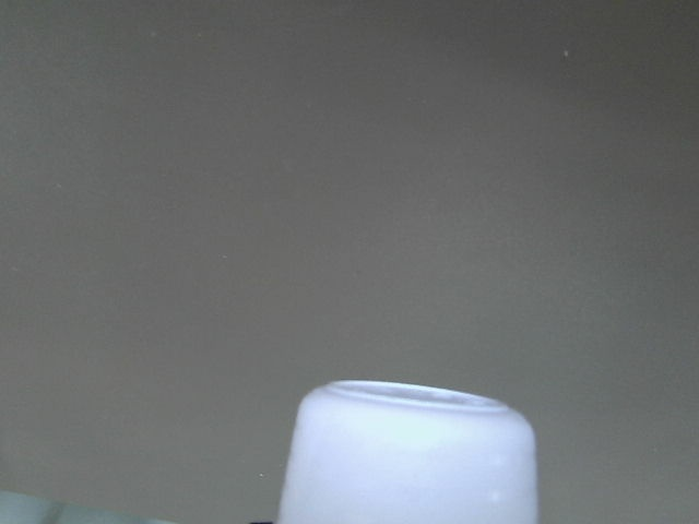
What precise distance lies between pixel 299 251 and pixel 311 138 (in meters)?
0.080

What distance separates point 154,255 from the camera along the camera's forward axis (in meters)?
0.315

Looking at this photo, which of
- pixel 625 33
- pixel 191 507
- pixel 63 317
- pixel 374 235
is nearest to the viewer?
pixel 625 33

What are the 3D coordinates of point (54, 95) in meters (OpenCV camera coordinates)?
(-0.139, -0.080, 0.238)

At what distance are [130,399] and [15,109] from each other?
0.290m

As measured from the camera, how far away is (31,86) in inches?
9.27

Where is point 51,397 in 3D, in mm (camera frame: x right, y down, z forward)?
(-274, 122, 466)

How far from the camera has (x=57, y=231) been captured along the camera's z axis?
30.5 centimetres

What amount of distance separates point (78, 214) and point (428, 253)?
0.672 feet

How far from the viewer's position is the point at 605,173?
24.8cm

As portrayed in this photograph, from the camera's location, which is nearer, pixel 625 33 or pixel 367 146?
pixel 625 33

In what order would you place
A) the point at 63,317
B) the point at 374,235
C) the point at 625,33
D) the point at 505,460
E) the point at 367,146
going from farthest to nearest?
the point at 63,317, the point at 374,235, the point at 367,146, the point at 625,33, the point at 505,460

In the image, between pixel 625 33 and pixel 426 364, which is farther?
pixel 426 364

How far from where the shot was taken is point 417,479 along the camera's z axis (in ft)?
0.268

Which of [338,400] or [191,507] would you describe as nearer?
[338,400]

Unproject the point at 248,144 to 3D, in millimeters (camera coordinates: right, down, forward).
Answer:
(-50, -59, 251)

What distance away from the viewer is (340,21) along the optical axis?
8.06 inches

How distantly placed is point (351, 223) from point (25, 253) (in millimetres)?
211

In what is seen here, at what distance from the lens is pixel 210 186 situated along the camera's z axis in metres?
0.272

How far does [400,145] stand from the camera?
245 mm

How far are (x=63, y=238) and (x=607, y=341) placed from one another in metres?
0.358

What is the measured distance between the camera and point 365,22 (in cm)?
20.4

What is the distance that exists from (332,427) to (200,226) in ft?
0.737
